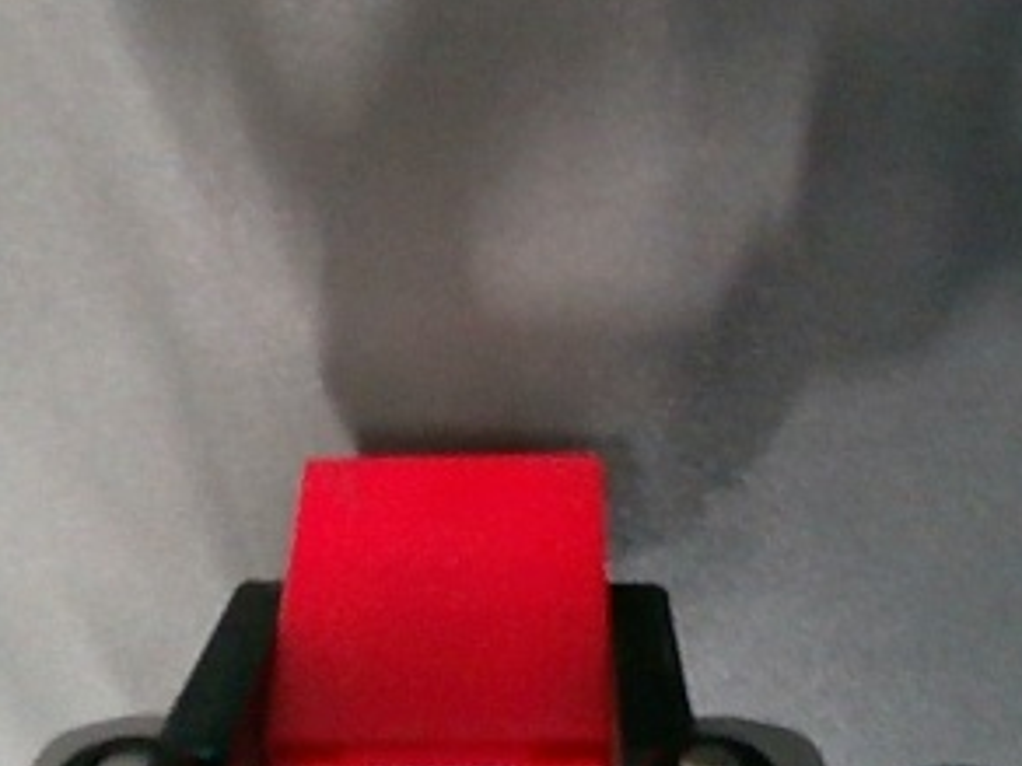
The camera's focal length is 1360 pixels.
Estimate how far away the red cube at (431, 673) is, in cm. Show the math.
True span ≈ 3.3 cm
Edge pixels: (274, 673), (610, 673)
Span in the image = 610 − 274 = 336 px
Depth = focal length × true span / span in the image = 1360 × 3.3 / 336 = 13.4 cm
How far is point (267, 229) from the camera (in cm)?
14.9
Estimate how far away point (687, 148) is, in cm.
13.6
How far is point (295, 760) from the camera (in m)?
0.128
